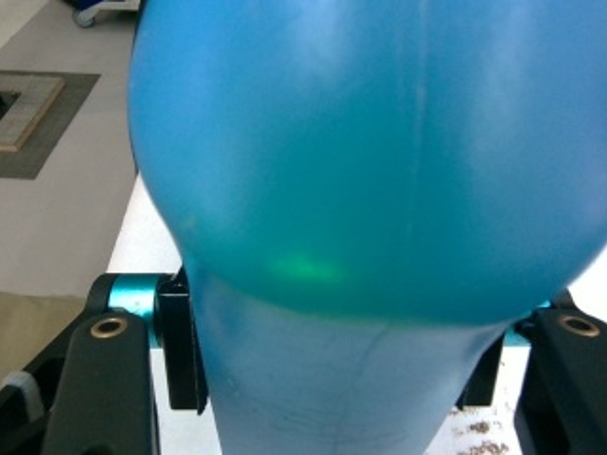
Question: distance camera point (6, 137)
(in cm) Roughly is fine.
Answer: Roughly 134cm

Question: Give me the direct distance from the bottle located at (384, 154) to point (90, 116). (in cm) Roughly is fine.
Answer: Roughly 168cm

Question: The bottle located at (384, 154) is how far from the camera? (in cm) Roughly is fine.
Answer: Roughly 4cm

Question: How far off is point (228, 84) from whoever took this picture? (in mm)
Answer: Roughly 43mm

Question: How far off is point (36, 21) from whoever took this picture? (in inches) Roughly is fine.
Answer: Roughly 76in

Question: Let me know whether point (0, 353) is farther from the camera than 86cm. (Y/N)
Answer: N

